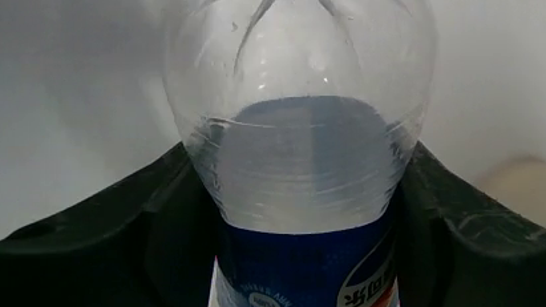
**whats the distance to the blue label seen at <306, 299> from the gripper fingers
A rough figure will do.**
0.05 metres

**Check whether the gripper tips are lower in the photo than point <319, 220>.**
no

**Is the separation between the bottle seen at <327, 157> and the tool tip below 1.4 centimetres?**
no

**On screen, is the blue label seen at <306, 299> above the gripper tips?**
no

